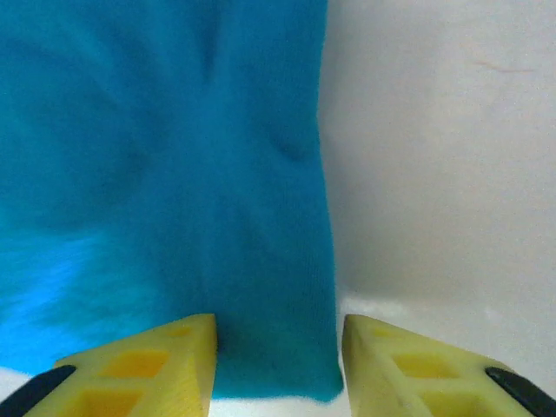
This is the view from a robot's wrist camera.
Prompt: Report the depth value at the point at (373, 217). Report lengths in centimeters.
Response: 9.1 centimeters

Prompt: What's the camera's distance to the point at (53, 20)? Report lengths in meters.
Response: 0.081 meters

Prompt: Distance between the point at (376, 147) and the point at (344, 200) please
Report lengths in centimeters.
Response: 1.6 centimeters

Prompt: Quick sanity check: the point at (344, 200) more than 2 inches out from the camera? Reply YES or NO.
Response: YES

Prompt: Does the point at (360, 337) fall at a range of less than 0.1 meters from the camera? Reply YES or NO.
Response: YES

